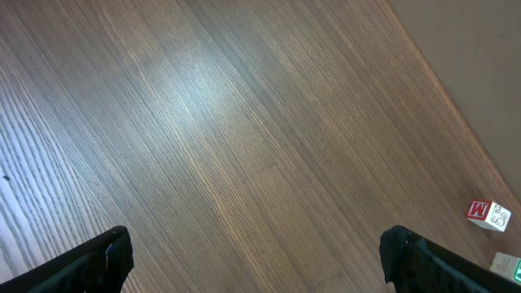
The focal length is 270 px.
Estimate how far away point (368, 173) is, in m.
0.367
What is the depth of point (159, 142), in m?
0.340
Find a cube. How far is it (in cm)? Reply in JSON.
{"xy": [487, 214], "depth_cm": 34.8}
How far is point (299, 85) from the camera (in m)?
0.372
